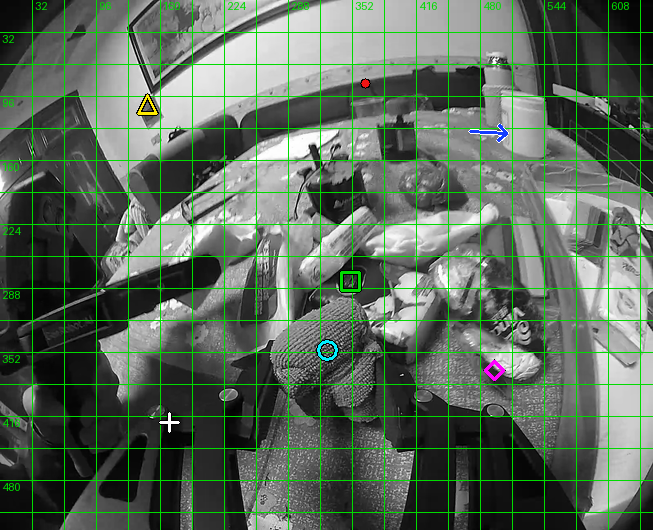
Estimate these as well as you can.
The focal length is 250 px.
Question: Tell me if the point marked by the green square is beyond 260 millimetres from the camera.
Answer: no

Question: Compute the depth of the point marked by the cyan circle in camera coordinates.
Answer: Roughly 97 millimetres.

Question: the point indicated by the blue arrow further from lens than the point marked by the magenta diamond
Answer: yes

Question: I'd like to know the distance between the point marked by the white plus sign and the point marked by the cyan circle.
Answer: Roughly 66 millimetres.

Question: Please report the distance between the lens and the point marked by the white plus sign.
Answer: The depth is 62 millimetres.

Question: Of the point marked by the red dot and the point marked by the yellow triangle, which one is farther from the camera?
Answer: The point marked by the yellow triangle sits farther back.

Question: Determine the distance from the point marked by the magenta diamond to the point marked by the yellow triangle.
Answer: I'd say 2937 millimetres.

